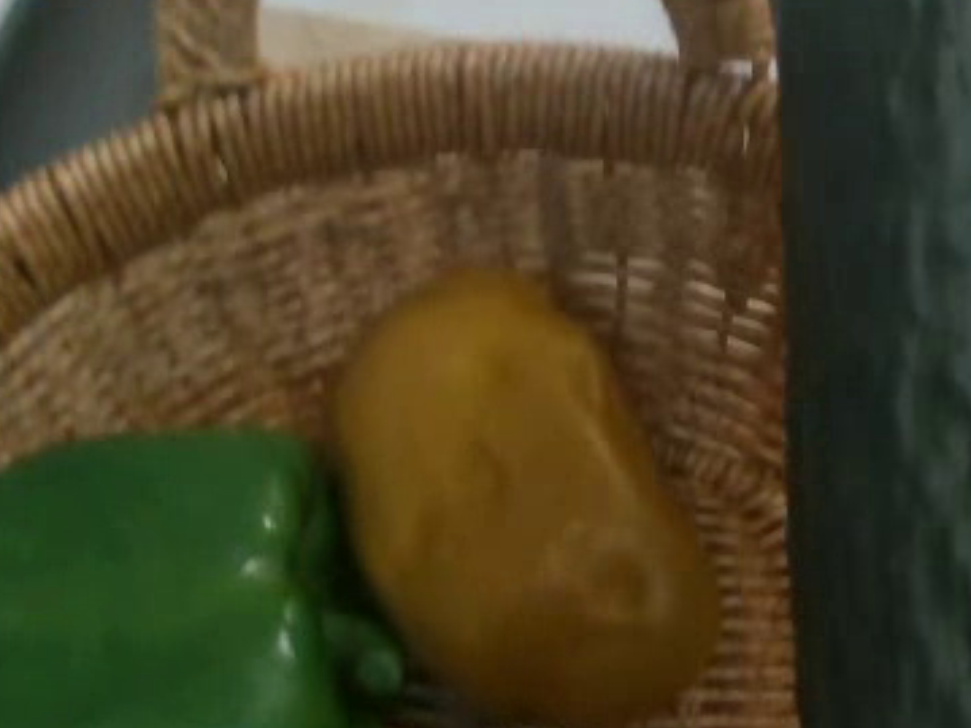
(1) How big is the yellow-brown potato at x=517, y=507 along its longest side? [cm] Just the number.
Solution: 8.5
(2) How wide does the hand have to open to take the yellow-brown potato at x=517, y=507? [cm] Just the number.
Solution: 5.6
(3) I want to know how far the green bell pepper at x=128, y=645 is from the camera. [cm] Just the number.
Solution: 26.6
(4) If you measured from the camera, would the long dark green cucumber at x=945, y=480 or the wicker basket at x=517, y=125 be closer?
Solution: long dark green cucumber
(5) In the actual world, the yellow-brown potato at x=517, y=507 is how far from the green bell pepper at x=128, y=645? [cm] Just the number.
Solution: 6.7
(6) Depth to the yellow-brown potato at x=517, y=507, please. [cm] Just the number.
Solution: 27.6
